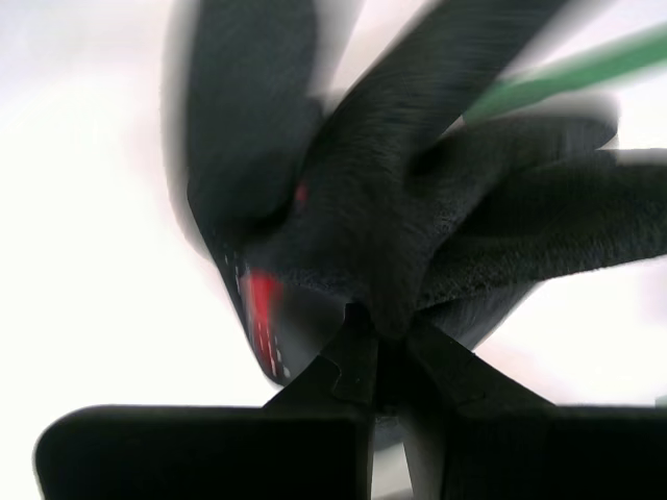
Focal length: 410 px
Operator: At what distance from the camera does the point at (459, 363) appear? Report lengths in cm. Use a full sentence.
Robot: In camera coordinates, the point at (459, 363) has a depth of 6.9 cm.
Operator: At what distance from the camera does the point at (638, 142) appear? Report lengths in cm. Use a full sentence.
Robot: In camera coordinates, the point at (638, 142) has a depth of 29.6 cm.
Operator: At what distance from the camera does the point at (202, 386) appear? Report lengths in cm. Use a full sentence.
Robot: In camera coordinates, the point at (202, 386) has a depth of 34.6 cm.
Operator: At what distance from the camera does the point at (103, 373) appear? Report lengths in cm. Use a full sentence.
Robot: In camera coordinates, the point at (103, 373) has a depth of 34.3 cm.
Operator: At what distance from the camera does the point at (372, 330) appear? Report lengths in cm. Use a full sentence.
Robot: In camera coordinates, the point at (372, 330) has a depth of 8.4 cm.
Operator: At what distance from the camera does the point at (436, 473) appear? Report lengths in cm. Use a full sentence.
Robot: In camera coordinates, the point at (436, 473) has a depth of 6.4 cm.
